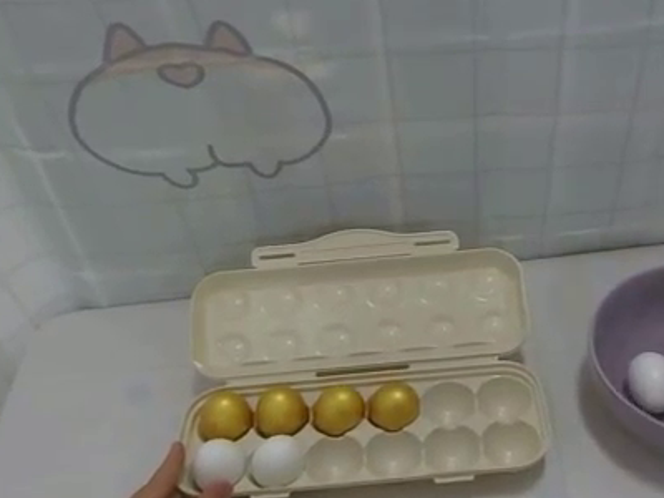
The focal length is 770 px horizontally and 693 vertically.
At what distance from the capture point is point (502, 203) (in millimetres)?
739

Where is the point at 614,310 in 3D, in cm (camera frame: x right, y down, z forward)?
(24.5, 6.0, 64.4)

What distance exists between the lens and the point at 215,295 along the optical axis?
2.398 feet

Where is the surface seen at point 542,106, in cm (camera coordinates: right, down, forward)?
(18.1, -13.6, 64.5)

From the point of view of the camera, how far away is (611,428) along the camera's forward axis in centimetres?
63.1

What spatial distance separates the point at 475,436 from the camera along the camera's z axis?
0.633 m

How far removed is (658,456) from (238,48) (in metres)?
0.496

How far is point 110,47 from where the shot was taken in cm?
62.0

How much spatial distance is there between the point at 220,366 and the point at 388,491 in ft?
0.627

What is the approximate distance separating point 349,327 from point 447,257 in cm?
11.5

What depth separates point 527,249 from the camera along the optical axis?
0.788 metres

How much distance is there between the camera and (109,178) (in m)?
0.724

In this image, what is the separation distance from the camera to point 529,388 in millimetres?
645

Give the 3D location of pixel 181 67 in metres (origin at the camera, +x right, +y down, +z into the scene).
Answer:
(-0.115, -0.157, 0.629)

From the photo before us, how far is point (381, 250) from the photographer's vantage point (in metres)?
0.710
